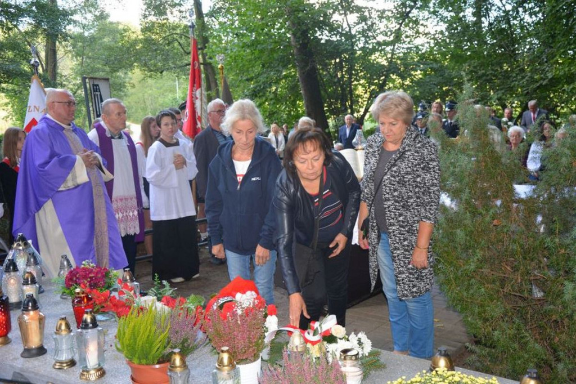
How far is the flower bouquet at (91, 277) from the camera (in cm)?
343.0
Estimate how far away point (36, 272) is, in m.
3.980
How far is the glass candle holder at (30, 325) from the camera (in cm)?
279.3
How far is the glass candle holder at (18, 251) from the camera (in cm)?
412.1
